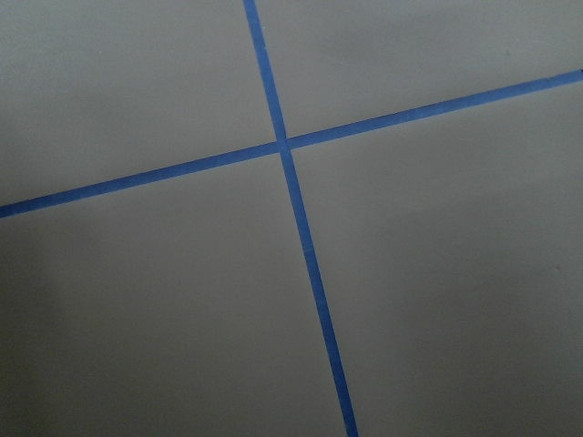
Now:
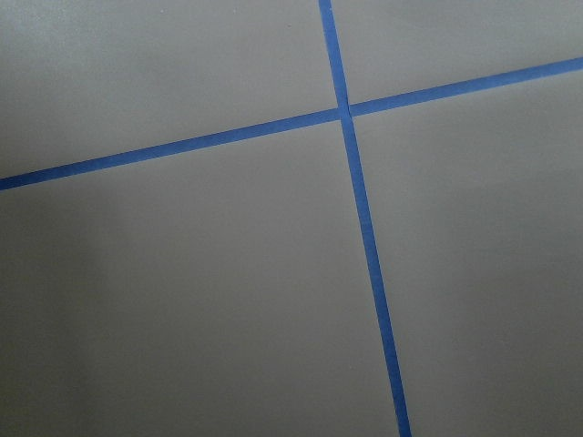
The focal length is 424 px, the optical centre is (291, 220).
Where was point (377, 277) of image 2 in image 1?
[322, 301]
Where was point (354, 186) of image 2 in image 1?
[296, 215]
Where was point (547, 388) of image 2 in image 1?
[487, 400]
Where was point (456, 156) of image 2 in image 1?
[390, 183]
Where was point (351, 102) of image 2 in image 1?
[288, 136]
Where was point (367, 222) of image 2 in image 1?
[310, 249]
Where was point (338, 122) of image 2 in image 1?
[277, 155]
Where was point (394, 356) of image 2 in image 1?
[342, 377]
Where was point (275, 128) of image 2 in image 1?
[217, 162]
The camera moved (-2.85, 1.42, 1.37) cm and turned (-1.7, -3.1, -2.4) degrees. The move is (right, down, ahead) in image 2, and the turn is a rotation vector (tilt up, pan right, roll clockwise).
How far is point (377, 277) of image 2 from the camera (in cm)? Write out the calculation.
Match in image 1: (322, 301)
Lens distortion: small
Corrected for the turn = (322, 301) rotated by (1.7, 3.1, 2.4) degrees = (342, 290)
Shift in x = 342 - 377 = -35 px
Pixels from centre = 342 - 291 = 51 px
Depth = (focal length * move right - pixels from centre * move ahead) / shift = (424 * (-2.85) - 51 * 1.37) / (-35) = (-1208.4 - 69.87) / (-35) = -1278.27 / (-35) = 36.5 cm
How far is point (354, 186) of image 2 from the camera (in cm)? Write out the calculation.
Match in image 1: (296, 215)
Lens distortion: small
Corrected for the turn = (296, 215) rotated by (1.7, 3.1, 2.4) degrees = (319, 203)
Shift in x = 319 - 354 = -35 px
Pixels from centre = 319 - 291 = 28 px
Depth = (focal length * move right - pixels from centre * move ahead) / shift = (424 * (-2.85) - 28 * 1.37) / (-35) = (-1208.4 - 38.36) / (-35) = -1246.76 / (-35) = 35.6 cm
